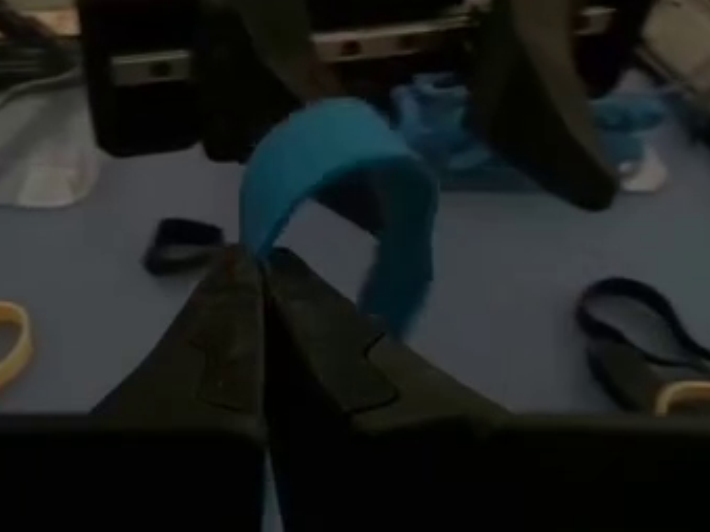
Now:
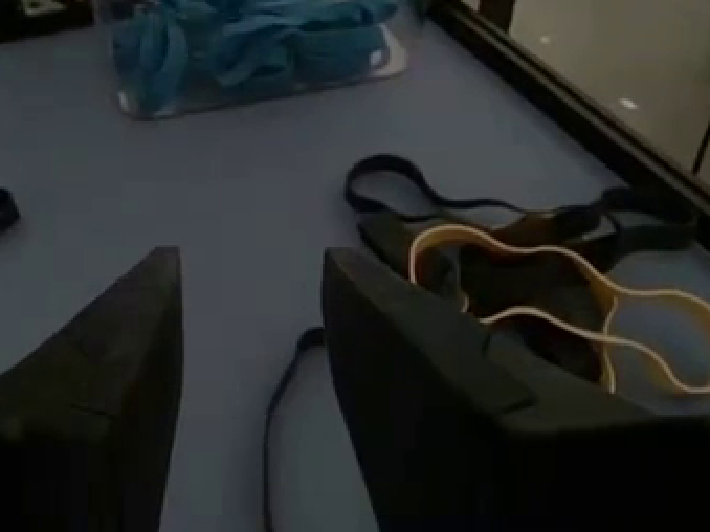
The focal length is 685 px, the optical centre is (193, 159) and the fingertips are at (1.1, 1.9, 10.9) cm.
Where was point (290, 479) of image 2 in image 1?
out of view
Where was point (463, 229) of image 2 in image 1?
out of view
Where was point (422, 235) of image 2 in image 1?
[675, 386]
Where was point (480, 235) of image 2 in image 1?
out of view
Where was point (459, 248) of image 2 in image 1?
out of view
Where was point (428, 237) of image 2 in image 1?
[683, 390]
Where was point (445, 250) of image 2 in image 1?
[701, 408]
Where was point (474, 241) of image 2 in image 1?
out of view
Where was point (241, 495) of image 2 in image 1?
out of view
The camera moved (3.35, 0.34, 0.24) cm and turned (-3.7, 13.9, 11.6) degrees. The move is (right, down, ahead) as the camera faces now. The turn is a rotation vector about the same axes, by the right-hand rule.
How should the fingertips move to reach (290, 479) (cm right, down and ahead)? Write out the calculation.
In image 1: out of view, so can't triangulate
Depth by eye ≈ 29.1 cm
Right of the camera = (x - centre x) · depth / focal length = (290 - 193) · 29.1 / 685 = 4.1 cm
Down from the camera = (y - centre y) · depth / focal length = (479 - 159) · 29.1 / 685 = 13.6 cm
From the fingertips = (right, down, depth) - fingertips = (4.1, 13.6, 29.1) - (1.1, 1.9, 10.9) = (3.0, 11.7, 18.2) cm
Between the fingers? no
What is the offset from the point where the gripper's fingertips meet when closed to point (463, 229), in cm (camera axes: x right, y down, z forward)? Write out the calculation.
In image 1: out of view, so can't triangulate
Depth by eye ≈ 33.9 cm
Right of the camera = (x - centre x) · depth / focal length = (463 - 193) · 33.9 / 685 = 13.4 cm
Down from the camera = (y - centre y) · depth / focal length = (229 - 159) · 33.9 / 685 = 3.5 cm
From the fingertips = (right, down, depth) - fingertips = (13.4, 3.5, 33.9) - (1.1, 1.9, 10.9) = (12.3, 1.6, 23.0) cm
Between the fingers? no
